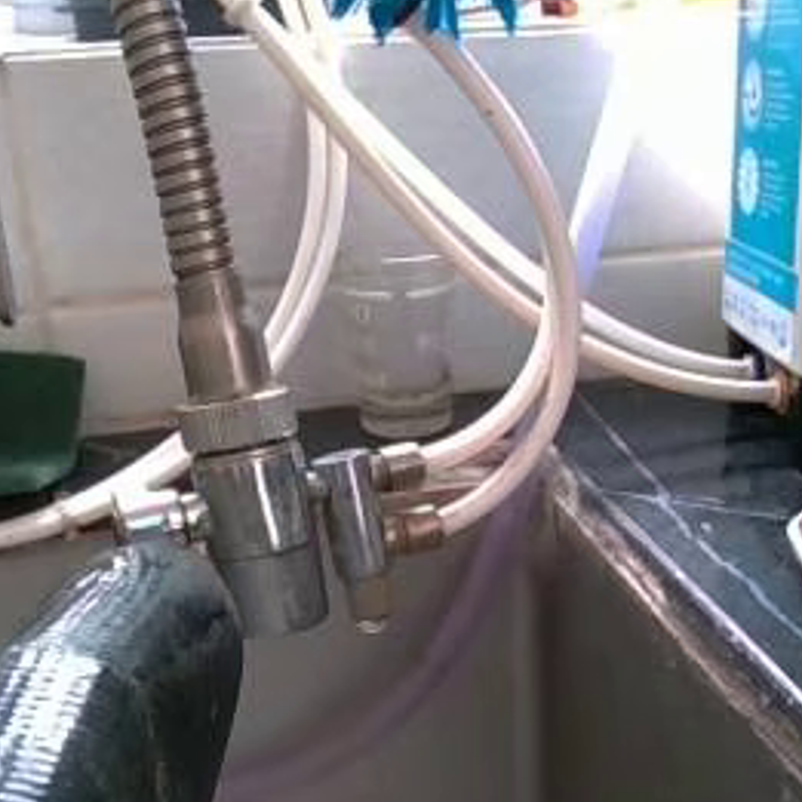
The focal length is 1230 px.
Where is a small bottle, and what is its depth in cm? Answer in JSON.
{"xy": [397, 296], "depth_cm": 39.5}
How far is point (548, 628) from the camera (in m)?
0.390
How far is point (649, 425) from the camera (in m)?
0.400
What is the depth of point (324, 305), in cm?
39.8
